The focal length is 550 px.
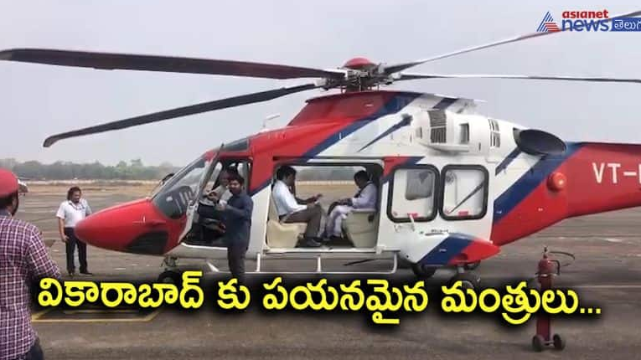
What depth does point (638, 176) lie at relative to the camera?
8082mm

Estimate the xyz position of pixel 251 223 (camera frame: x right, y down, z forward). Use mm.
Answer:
(-892, 571, 7195)

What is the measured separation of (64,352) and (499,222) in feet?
18.5

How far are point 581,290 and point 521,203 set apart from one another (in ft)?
5.61

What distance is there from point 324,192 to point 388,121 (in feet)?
4.52

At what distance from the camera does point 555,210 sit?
793cm

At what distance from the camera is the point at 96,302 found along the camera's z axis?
7408 millimetres

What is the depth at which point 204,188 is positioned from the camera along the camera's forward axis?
747cm

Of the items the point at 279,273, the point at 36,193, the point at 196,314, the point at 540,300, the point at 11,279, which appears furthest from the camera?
the point at 36,193

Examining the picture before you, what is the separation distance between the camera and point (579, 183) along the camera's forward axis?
798cm

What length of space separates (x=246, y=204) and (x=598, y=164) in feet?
16.6

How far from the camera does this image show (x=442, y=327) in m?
6.24

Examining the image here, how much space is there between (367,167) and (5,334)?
211 inches

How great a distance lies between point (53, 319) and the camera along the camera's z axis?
6.61 meters

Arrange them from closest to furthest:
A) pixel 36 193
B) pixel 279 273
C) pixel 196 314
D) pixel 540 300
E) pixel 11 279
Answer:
pixel 11 279
pixel 540 300
pixel 196 314
pixel 279 273
pixel 36 193

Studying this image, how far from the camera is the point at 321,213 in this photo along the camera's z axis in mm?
7746

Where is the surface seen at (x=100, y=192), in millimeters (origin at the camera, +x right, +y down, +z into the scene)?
(-24181, 1424, 60794)

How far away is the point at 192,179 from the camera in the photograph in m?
7.61

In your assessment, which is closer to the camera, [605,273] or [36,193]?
[605,273]

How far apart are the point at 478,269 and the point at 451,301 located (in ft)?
11.0

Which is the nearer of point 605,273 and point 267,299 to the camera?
point 267,299

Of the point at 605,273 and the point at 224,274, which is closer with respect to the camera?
the point at 224,274

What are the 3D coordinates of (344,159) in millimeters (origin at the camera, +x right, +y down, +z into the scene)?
(325, -275, 7422)
